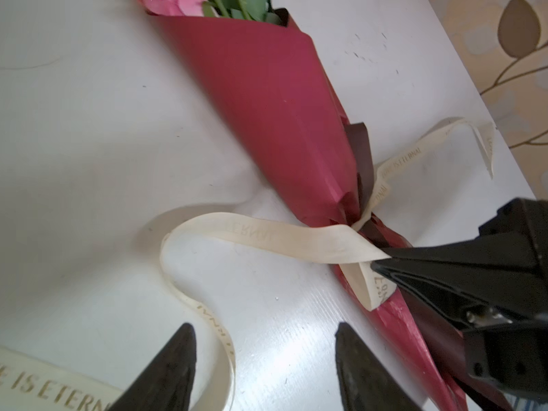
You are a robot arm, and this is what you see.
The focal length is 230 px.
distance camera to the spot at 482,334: 16 centimeters.
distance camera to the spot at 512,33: 49 centimeters.
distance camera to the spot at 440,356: 22 centimeters.
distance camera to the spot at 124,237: 18 centimeters.
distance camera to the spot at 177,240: 20 centimeters.
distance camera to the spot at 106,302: 17 centimeters.
